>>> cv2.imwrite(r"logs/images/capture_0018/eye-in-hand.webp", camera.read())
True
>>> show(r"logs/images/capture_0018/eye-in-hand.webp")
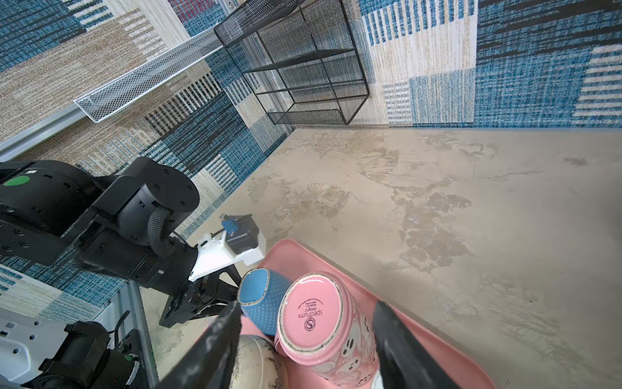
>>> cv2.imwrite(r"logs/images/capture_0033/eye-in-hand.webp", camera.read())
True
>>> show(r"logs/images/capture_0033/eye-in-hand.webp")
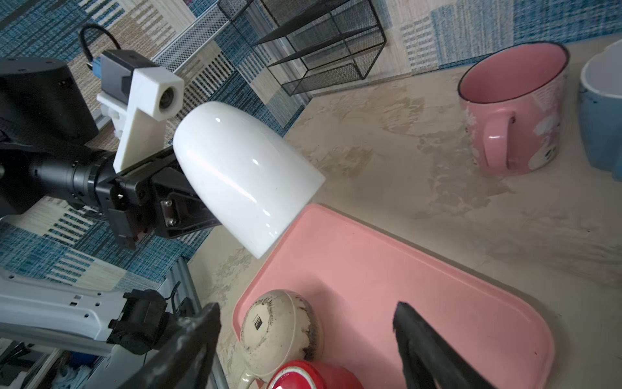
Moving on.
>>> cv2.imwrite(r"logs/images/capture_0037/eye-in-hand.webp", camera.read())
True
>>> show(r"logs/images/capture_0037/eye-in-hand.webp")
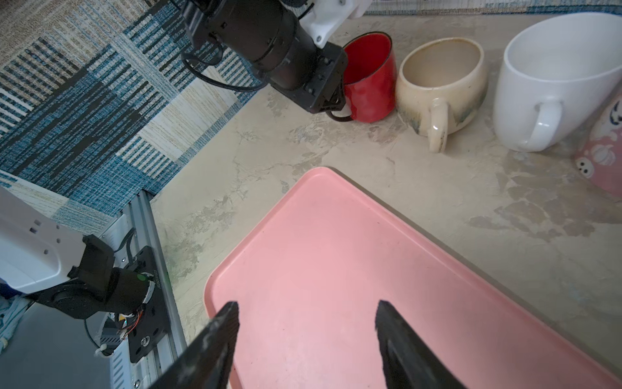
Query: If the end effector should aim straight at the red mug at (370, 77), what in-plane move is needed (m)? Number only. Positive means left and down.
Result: -0.085, -0.084
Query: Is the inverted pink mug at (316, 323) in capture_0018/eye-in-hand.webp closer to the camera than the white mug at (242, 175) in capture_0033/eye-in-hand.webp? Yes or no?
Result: no
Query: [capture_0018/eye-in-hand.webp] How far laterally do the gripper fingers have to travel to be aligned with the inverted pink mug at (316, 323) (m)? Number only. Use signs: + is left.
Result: -0.011
